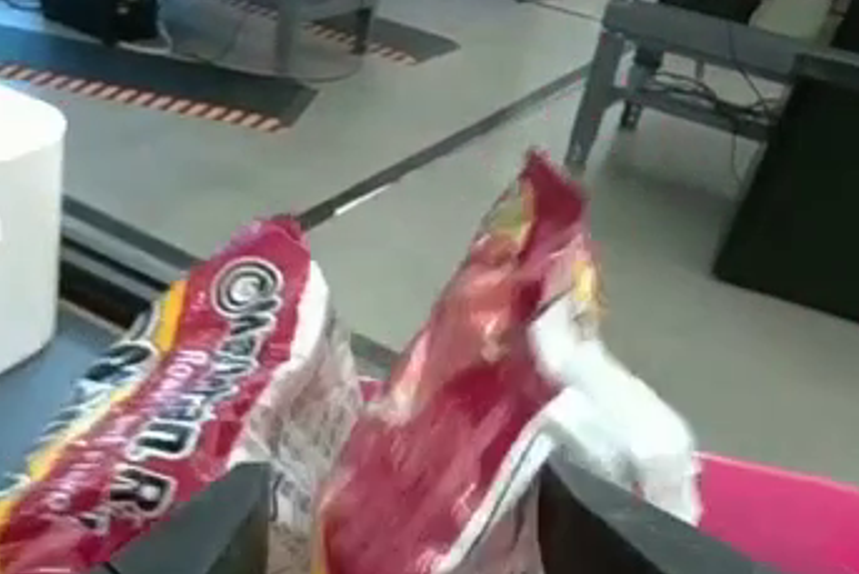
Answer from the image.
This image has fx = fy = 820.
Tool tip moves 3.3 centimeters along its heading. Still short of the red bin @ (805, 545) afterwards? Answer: yes
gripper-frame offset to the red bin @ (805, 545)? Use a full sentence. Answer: Go 3.8 inches to the right, 1.9 inches down and 2.6 inches forward.
